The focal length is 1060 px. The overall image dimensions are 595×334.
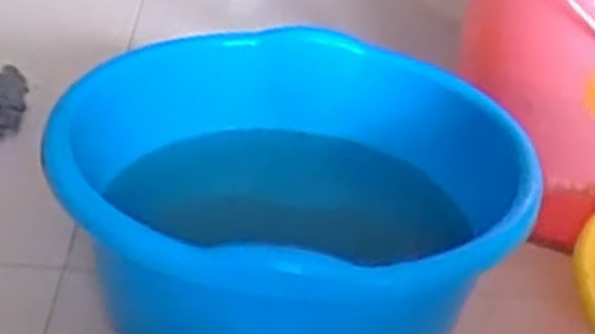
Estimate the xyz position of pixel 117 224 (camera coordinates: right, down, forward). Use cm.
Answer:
(-11.0, 3.5, 66.4)

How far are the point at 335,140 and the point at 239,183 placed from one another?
3.65 inches

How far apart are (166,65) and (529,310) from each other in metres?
0.369

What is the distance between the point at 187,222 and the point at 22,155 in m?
0.196

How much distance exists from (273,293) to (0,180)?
0.427m

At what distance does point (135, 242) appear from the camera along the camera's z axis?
25.80 inches

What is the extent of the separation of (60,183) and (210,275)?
130 millimetres

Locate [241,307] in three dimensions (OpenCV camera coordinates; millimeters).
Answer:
(-34, 87, 663)

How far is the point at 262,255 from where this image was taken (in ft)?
2.067

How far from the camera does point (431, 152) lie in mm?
926

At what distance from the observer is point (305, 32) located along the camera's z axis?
0.921 meters

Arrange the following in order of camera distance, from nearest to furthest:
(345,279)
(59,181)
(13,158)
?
(345,279) < (59,181) < (13,158)

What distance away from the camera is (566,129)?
101.0 cm

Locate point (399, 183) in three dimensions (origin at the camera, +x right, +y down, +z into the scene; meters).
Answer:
(0.091, 0.014, 0.941)

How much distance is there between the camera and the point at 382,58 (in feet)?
3.027

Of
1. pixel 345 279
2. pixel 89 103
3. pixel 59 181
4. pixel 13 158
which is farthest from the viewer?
pixel 13 158

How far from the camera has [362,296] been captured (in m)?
0.649

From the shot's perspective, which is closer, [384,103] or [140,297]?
[140,297]

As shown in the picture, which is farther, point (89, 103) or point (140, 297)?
point (89, 103)

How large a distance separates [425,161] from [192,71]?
21.8 centimetres

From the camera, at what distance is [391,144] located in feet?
3.073

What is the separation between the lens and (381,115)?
0.931 metres

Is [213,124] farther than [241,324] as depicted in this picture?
Yes
